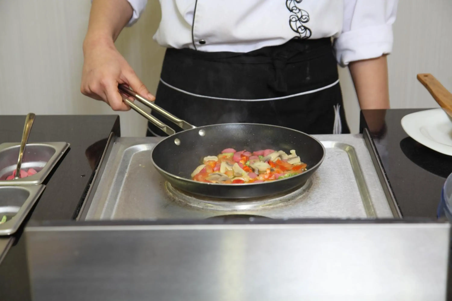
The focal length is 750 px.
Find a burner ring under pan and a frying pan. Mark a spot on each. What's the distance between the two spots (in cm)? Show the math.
Burner ring under pan: pixel (237, 202), depth ≈ 109.7 cm
Frying pan: pixel (216, 141), depth ≈ 128.2 cm
Gap in the image plane ≈ 9.8 cm
Depth gap = 128.2 - 109.7 = 18.5 cm
Total distance = sqrt(gap in the image plane^2 + depth gap^2) = sqrt(9.8^2 + 18.5^2) = 20.9 cm
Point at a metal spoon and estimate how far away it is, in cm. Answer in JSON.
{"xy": [24, 141], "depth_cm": 124.9}
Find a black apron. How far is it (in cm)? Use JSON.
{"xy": [254, 87], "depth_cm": 154.2}
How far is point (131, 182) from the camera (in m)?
1.170
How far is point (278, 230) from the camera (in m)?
0.849
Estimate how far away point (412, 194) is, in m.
1.074
